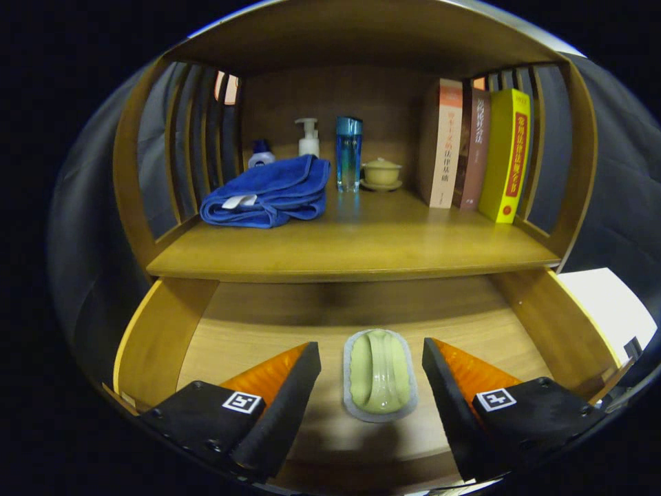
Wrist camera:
depth to the white pump bottle at x=309, y=138: 432 mm
the small blue-capped jar at x=260, y=156/the point at x=544, y=209 farther from lens: the small blue-capped jar at x=260, y=156
the folded blue towel at x=266, y=193 camera depth: 296 mm
the tall blue bottle at x=348, y=152 distance to camera: 424 mm
